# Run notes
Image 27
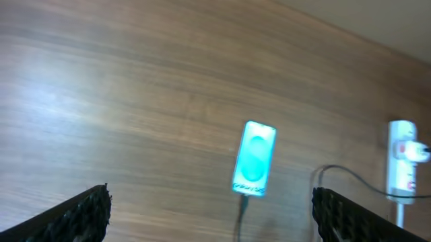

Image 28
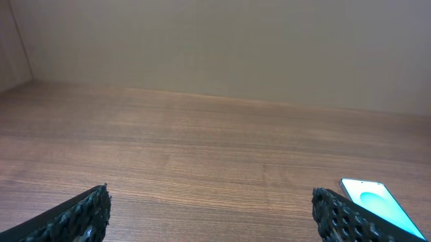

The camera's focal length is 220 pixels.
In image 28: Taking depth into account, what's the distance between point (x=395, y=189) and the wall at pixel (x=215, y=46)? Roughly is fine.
Just about 0.47 m.
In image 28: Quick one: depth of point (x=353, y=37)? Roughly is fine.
Around 0.53 m.
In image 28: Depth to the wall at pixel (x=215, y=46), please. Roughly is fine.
Estimated at 0.56 m.
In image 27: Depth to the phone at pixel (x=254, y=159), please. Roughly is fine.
Its depth is about 0.45 m.
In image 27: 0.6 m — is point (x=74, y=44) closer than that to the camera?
yes
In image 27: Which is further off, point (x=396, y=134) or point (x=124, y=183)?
Point (x=396, y=134) is farther.
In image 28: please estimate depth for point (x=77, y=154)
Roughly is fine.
The depth is 0.37 m.
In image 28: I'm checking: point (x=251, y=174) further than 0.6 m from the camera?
no
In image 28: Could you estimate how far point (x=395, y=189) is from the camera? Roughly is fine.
Somewhere near 0.36 m.
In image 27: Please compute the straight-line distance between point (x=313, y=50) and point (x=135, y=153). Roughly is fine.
Close to 0.48 m.
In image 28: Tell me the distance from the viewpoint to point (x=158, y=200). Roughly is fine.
Close to 0.30 m.
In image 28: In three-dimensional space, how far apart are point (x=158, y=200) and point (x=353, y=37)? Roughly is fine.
Straight line: 0.58 m.
